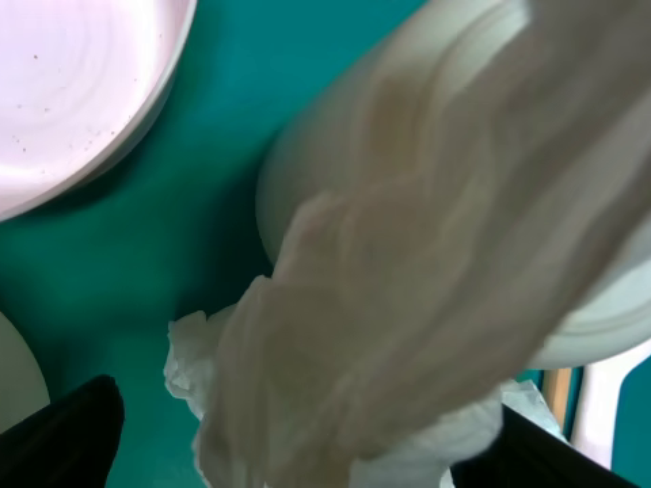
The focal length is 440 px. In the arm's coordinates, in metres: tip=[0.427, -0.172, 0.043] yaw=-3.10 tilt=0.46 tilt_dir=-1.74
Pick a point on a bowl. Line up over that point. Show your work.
Bowl: at (10, 88)
Spot straight below the gripper: (281, 401)
Gap right in the picture ≈ -0.076 m
Gap up in the picture ≈ 0.078 m
Picture right, in the arm's axes = (cos(yaw), sin(yaw)) = (cos(-3.10), sin(-3.10)) = (-0.999, -0.042)
Picture up, in the arm's axes = (-sin(yaw), cos(yaw)) = (0.042, -0.999)
Move = gap right × picture right + gap up × picture up = -0.076 × (-0.999, -0.042) + 0.078 × (0.042, -0.999) = (0.079, -0.075) m
Target = tip + move = (0.427, -0.172) + (0.079, -0.075) = (0.506, -0.247) m
Length of the move = √(0.079² + (-0.075)²) = 0.109 m
Lined up before moving (within 0.02 m)? 0.109 ≥ 0.02, so no
